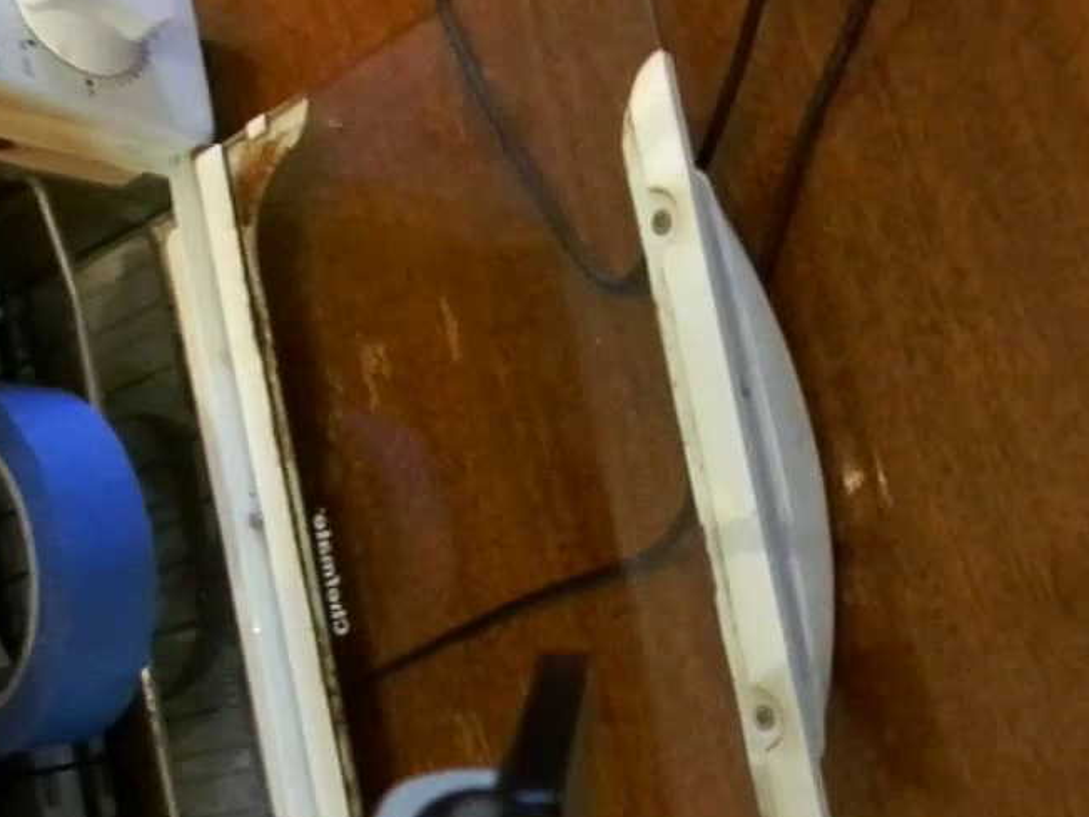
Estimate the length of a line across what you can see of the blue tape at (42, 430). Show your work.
Physical size ≈ 9.8 cm
Edge pixels: (31, 388), (80, 741)
Apparent size = √((80 − 31)² + (741 − 388)²) = 356 px
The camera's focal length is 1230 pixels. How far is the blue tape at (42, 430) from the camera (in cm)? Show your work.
Depth = focal length × physical size / apparent size = 1230 × 9.8 / 356 = 33.9 cm
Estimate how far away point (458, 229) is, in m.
0.367
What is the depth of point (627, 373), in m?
0.339
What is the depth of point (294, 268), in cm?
40.1
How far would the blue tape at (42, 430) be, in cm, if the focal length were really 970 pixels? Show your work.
Depth = focal length × physical size / apparent size = 970 × 9.8 / 356 = 26.7 cm
